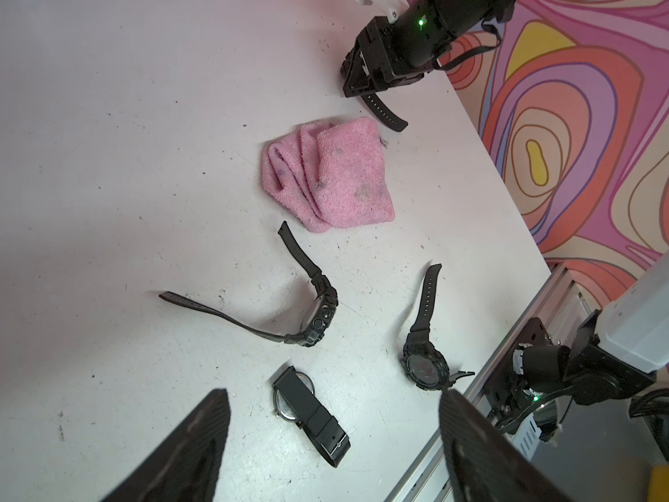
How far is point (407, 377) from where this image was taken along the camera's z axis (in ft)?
1.094

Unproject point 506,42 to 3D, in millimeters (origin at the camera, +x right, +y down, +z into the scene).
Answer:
(345, -391, 560)

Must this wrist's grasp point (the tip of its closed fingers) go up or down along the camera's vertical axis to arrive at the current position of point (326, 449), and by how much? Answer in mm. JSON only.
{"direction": "down", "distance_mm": 109}

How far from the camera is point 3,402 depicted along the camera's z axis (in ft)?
0.594

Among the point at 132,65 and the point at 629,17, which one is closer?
the point at 132,65

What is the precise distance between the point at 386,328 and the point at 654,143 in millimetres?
540

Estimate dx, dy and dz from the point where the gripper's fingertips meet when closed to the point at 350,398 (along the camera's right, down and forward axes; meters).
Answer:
(0.018, 0.095, 0.200)

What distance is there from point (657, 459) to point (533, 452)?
1.333 ft

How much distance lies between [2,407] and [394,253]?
37.0 cm

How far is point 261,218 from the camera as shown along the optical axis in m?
0.303

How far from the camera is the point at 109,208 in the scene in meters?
0.238

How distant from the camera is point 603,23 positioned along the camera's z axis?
1.502 ft

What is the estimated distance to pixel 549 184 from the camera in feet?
1.936

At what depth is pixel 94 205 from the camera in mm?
233

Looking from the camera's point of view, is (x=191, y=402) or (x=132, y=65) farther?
(x=132, y=65)

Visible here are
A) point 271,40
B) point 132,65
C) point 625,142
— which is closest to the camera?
point 132,65

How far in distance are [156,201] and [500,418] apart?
0.482 meters

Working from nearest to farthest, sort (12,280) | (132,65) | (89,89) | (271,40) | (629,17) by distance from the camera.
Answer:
(12,280)
(89,89)
(132,65)
(271,40)
(629,17)

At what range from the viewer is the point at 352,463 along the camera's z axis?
0.913 ft

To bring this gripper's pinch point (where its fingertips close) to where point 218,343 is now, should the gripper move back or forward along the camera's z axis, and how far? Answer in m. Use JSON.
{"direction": "forward", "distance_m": 0.154}

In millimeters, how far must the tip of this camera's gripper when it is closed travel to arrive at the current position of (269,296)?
199

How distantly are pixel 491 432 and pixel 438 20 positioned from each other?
1.260 feet

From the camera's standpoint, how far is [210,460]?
0.085m

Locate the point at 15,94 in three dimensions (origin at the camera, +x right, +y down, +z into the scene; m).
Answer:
(-0.265, -0.121, 0.228)

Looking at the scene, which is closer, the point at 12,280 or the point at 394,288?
the point at 12,280

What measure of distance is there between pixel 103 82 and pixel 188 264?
0.604ft

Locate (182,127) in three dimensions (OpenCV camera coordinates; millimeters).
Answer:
(-158, -120, 288)
